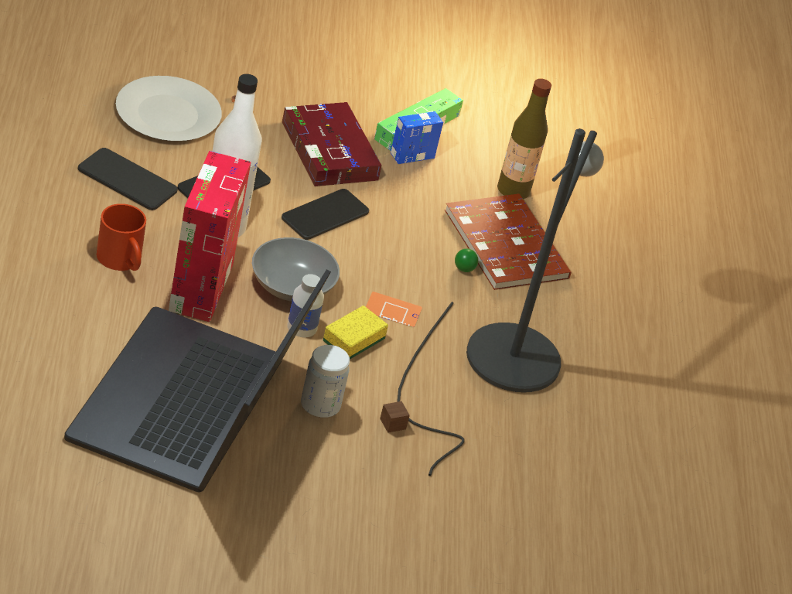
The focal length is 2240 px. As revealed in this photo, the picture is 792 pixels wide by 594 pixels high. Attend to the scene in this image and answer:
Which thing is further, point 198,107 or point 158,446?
point 198,107

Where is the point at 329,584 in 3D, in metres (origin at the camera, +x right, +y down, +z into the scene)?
(-0.094, 0.408, 3.177)

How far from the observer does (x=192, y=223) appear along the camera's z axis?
11.214 ft

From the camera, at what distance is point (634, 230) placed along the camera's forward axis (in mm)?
3912

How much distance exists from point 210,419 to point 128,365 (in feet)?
0.535

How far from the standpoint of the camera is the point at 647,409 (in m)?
3.573

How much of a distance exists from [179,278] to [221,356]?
14.2 cm

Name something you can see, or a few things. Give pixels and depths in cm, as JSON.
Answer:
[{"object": "box", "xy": [331, 144], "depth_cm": 388.2}, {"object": "phone", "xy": [128, 179], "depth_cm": 375.4}]

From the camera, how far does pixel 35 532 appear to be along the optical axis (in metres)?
3.150

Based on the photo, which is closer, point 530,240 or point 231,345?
point 231,345

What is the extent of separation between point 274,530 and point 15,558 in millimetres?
375

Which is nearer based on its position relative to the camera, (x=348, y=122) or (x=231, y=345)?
(x=231, y=345)

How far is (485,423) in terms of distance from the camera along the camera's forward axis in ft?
11.420

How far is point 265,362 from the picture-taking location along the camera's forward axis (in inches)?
136.87

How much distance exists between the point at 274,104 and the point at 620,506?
1052 mm

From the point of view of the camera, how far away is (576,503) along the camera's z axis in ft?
11.112

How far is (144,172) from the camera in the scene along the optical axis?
3.774 metres

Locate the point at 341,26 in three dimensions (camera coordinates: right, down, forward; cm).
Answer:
(-10.3, -51.0, 421.6)
